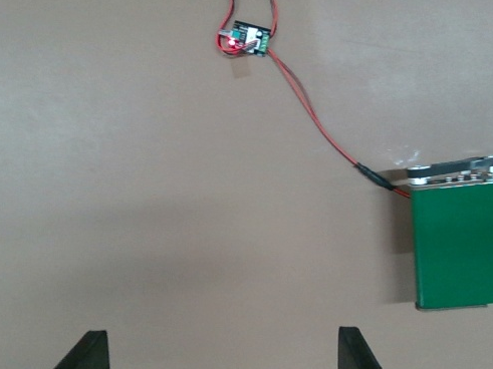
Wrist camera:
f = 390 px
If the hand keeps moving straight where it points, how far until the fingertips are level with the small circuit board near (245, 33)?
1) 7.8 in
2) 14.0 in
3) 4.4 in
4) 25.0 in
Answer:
2) 14.0 in
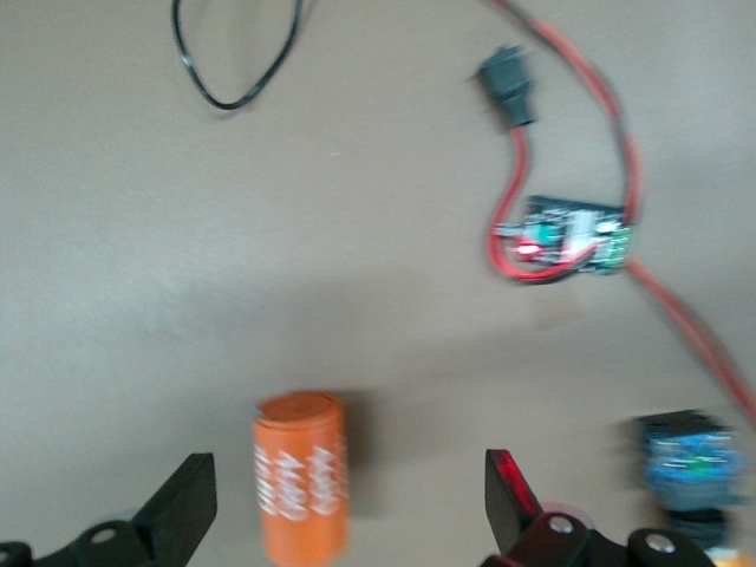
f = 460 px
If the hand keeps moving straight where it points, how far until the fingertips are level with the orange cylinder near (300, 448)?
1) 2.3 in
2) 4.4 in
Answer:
1) 2.3 in
